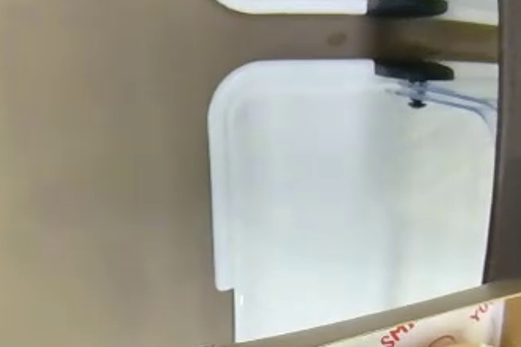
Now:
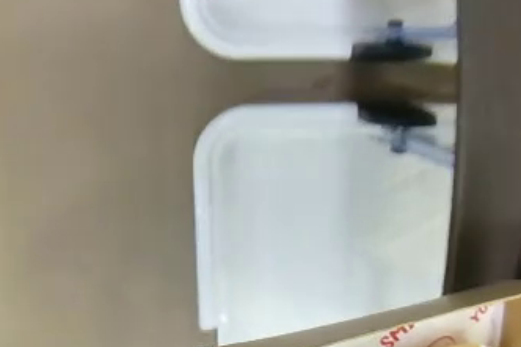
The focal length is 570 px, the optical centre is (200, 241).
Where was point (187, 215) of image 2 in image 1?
[201, 175]
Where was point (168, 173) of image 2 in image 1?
[182, 132]
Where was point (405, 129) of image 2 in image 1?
[423, 83]
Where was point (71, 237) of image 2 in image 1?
[82, 200]
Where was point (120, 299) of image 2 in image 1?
[132, 262]
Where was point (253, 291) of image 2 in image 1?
[269, 252]
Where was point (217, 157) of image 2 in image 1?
[232, 117]
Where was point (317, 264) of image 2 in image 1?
[333, 224]
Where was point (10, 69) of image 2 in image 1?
[19, 28]
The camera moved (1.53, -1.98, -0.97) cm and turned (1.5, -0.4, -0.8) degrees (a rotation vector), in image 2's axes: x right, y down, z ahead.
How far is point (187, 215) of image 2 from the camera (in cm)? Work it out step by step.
Same point in image 1: (201, 175)
Lens distortion: small
Without the rotation = (201, 175) rotated by (-1.5, 0.4, 0.8) degrees = (206, 190)
Shift in y = 190 - 215 = -25 px
Pixels from centre = 190 - 241 = -51 px
Depth = (focal length * move down - pixels from centre * move ahead) / shift = (570 * (-1.98) - (-51) * (-0.97)) / (-25) = (-1128.6 - 49.47) / (-25) = -1178.07 / (-25) = 47.1 cm
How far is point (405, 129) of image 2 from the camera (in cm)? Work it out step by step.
Same point in image 1: (423, 83)
Lens distortion: too large to triangulate
Estimated depth: about 39.8 cm
